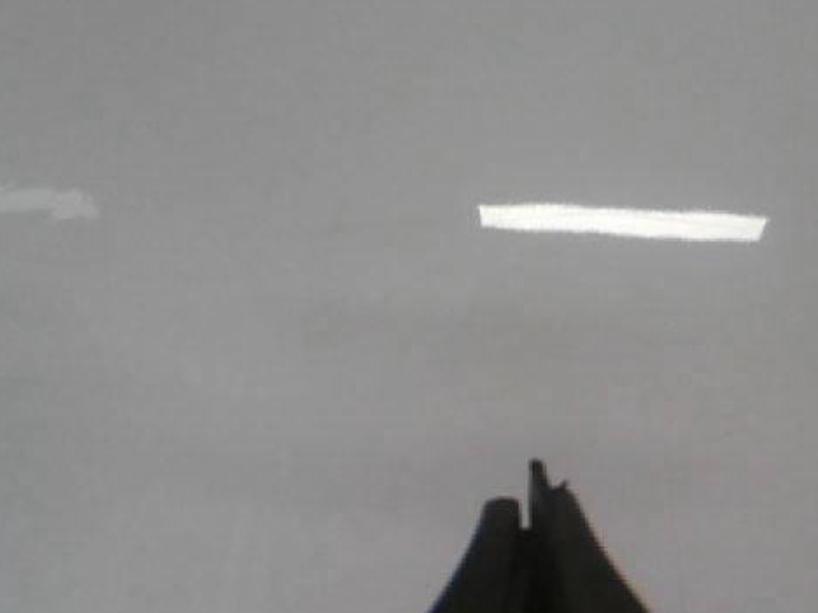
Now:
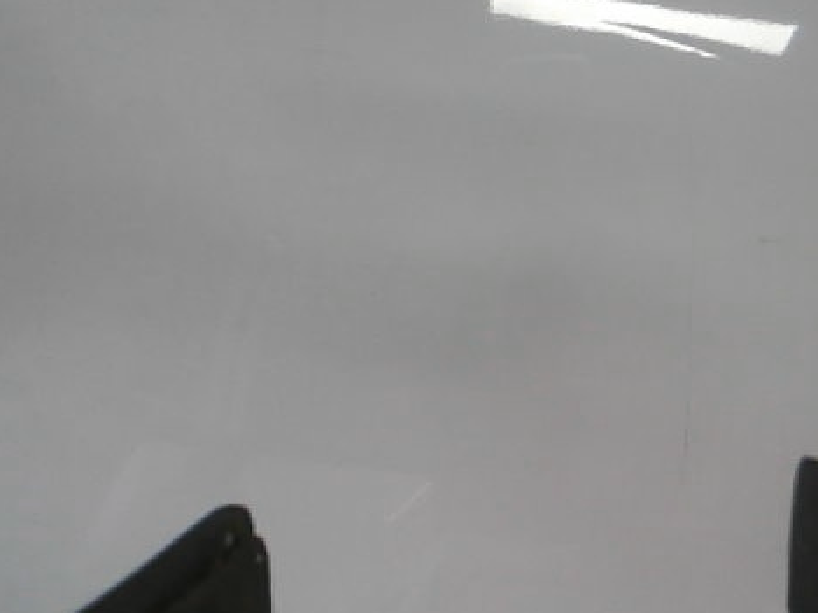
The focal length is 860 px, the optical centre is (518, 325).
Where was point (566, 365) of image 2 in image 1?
hidden
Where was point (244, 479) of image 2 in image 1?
out of view
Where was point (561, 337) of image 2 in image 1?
hidden
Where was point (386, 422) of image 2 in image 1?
out of view
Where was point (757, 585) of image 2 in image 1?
out of view
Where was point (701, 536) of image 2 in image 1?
out of view
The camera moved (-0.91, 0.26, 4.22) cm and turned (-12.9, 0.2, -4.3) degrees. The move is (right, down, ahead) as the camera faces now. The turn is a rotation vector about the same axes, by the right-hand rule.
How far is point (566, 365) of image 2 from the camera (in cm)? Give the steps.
Same point in image 1: hidden, so can't triangulate
Depth ≈ 38.1 cm
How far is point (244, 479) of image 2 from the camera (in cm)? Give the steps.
Same point in image 1: out of view, so can't triangulate
Depth ≈ 40.5 cm
